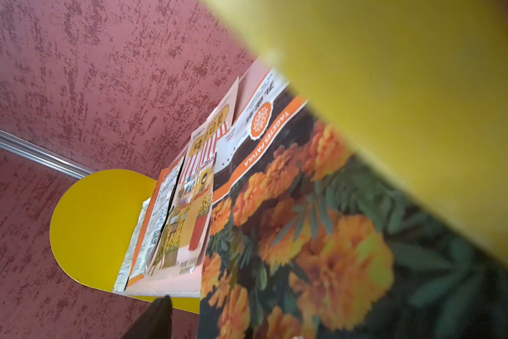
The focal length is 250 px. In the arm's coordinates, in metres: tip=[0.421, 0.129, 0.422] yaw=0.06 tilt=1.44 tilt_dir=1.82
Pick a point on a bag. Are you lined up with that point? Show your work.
Bag: at (300, 241)
Spot straight below the gripper: (247, 312)
Error right in the picture ≈ 0.031 m
Error up in the picture ≈ 0.012 m
Picture right, in the arm's axes = (cos(yaw), sin(yaw)) = (cos(0.06), sin(0.06)) = (0.998, 0.060)
Picture up, in the arm's axes = (-sin(yaw), cos(yaw)) = (-0.060, 0.998)
Move = error right · picture right + error up · picture up = 0.031 · (0.998, 0.060) + 0.012 · (-0.060, 0.998) = (0.030, 0.014) m
Target = tip + move = (0.421, 0.129) + (0.030, 0.014) = (0.451, 0.143) m
Length of the move = √(0.030² + 0.014²) = 0.033 m
Lined up (within 0.02 m)? 0.033 ≥ 0.02, so no
